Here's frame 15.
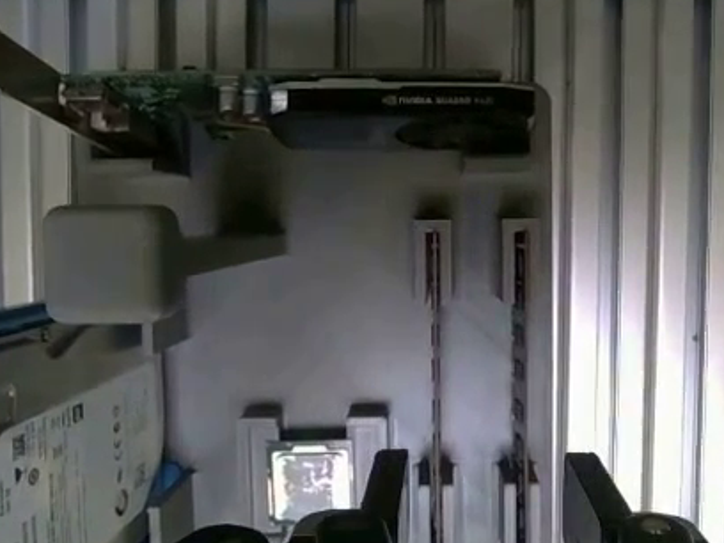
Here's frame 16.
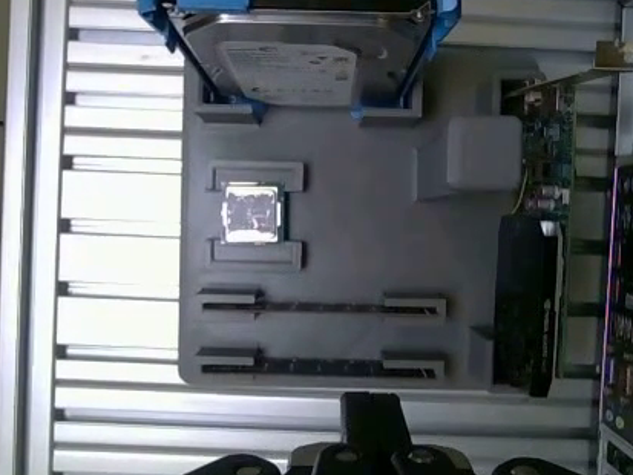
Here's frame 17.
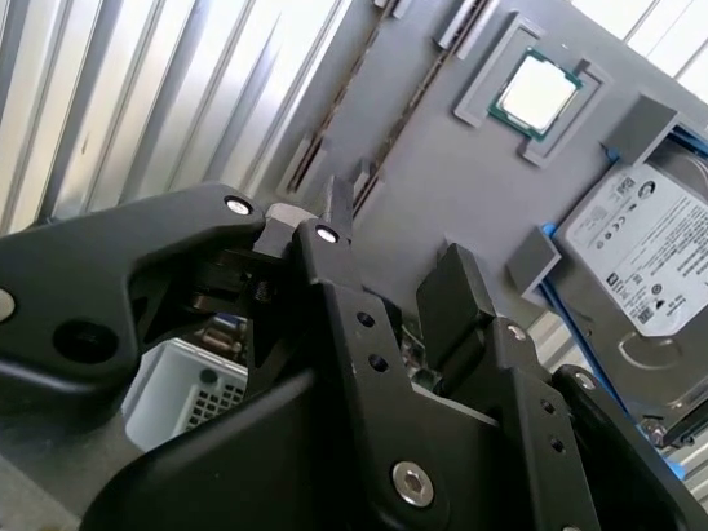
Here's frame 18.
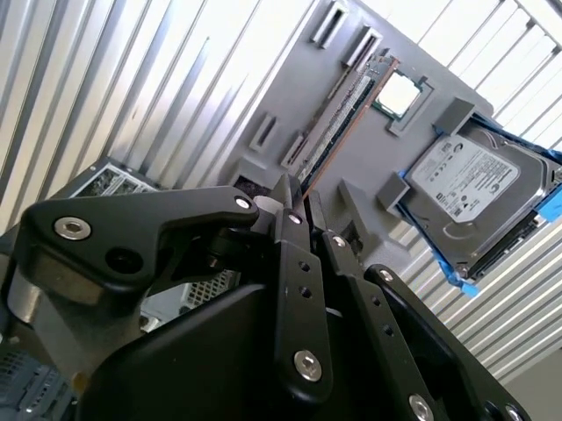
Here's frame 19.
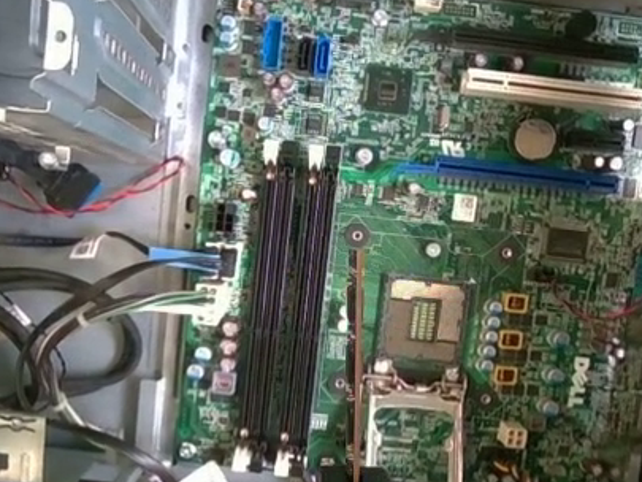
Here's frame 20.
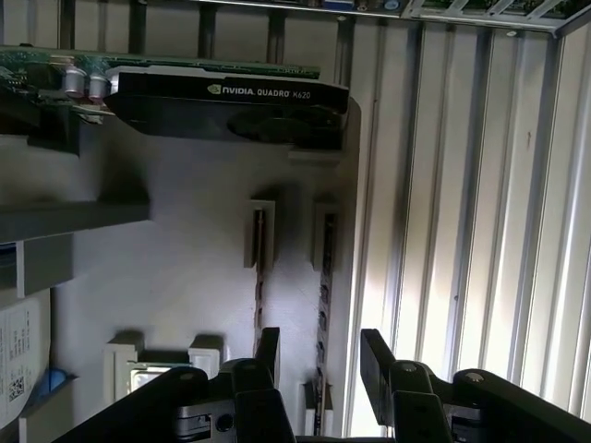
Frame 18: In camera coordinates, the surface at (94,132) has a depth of 14 in.
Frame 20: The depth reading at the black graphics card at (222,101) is 5 in.
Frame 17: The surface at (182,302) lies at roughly 4 in from the camera.
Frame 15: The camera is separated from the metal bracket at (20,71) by 8 in.
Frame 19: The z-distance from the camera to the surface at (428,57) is 12 in.
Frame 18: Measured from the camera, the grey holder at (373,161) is 15 in away.
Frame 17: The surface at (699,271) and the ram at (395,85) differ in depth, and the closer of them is the surface at (699,271).
